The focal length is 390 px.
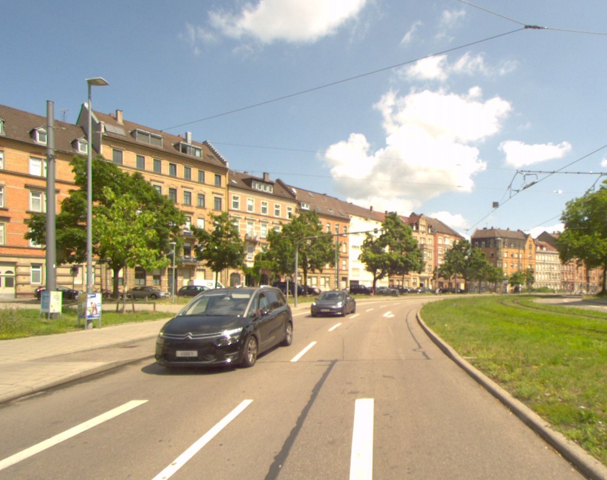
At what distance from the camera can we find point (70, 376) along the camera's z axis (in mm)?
8051

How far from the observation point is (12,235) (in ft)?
147

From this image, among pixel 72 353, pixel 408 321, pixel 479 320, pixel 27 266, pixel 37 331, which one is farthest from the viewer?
pixel 27 266

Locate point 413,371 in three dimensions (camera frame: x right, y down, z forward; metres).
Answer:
(2.23, 2.62, 7.36)

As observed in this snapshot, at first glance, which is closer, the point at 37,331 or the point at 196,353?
the point at 196,353

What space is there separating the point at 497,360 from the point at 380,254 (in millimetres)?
53093

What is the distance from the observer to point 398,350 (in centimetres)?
972

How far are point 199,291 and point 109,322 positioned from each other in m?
25.7

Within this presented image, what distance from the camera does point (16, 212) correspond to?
4515 cm

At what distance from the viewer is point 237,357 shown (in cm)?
747

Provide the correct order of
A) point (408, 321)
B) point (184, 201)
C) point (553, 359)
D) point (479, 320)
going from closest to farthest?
1. point (553, 359)
2. point (479, 320)
3. point (408, 321)
4. point (184, 201)

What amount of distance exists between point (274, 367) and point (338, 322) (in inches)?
394

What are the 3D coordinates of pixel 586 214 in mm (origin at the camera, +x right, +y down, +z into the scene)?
(43780, -4271, 55017)

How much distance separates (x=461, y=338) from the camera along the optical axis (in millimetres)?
10729

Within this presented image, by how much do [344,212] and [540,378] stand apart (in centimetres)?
7452

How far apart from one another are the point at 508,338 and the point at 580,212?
55751 millimetres

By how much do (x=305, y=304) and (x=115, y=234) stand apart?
17.7m

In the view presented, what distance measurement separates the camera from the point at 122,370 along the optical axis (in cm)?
884

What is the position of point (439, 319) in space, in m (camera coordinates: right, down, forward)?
(6.22, 3.56, 16.70)

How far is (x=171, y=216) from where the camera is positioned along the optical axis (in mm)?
35309

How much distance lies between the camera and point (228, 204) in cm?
6114

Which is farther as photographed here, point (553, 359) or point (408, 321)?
point (408, 321)

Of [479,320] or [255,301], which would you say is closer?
[255,301]
